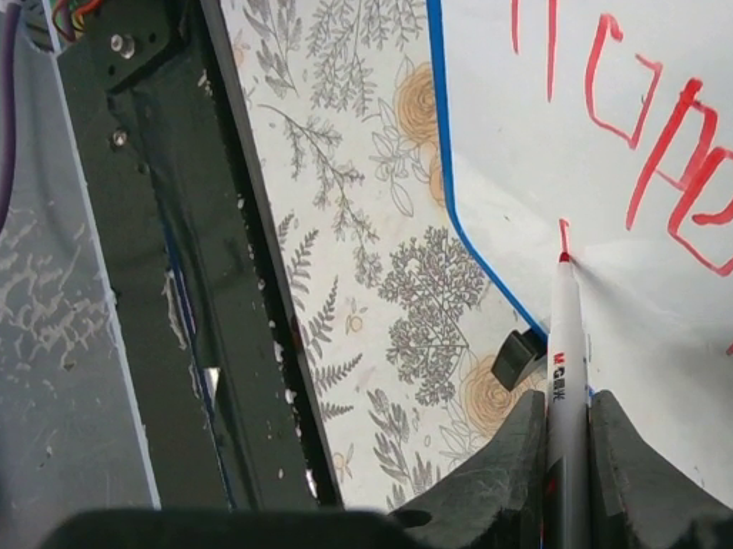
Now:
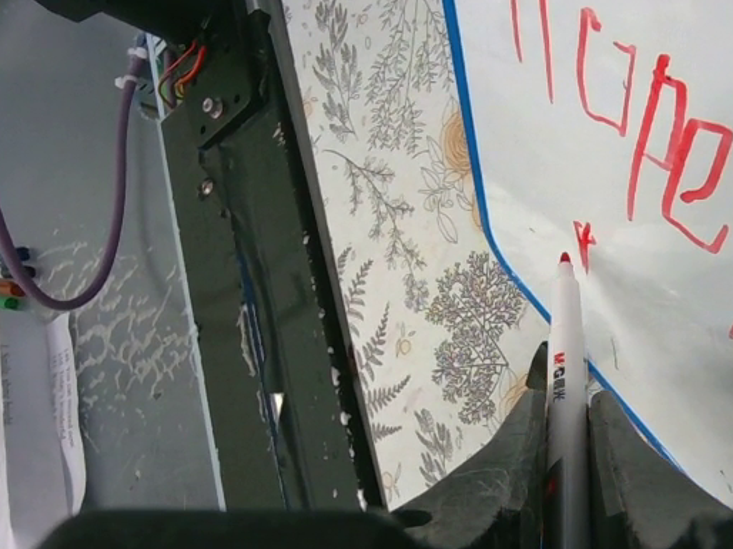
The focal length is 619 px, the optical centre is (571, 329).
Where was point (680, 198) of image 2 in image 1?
[692, 219]
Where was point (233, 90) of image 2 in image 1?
[147, 27]
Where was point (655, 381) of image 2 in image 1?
[632, 378]
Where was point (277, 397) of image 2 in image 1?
[212, 372]
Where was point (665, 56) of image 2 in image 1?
[697, 81]
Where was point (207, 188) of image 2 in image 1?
[120, 139]
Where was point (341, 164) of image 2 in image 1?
[280, 122]
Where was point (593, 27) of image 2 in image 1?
[613, 36]
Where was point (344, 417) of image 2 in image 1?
[289, 394]
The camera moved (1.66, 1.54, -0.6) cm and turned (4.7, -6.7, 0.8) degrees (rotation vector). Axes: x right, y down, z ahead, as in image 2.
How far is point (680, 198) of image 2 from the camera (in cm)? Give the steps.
Same point in image 1: (692, 219)
Lens distortion: small
Without the rotation = (692, 219) rotated by (-4.7, 6.7, -0.8) degrees = (766, 266)
Parallax in x = 766 - 680 = 86 px
Pixels from centre = 766 - 571 = 195 px
Depth = (focal length × move right - pixels from centre × move ahead) / parallax = (619 × 1.66 - 195 × (-0.6)) / 86 = (1027.54 - (-117)) / 86 = 1144.54 / 86 = 13.3 cm
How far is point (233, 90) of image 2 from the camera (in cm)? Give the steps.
Same point in image 1: (147, 27)
Lens distortion: small
Without the rotation = (147, 27) rotated by (-4.7, 6.7, -0.8) degrees = (254, 110)
Parallax in x = 254 - 233 = 21 px
Pixels from centre = 254 - 571 = -317 px
Depth = (focal length × move right - pixels from centre × move ahead) / parallax = (619 × 1.66 - (-317) × (-0.6)) / 21 = (1027.54 - 190.2) / 21 = 837.34 / 21 = 39.9 cm
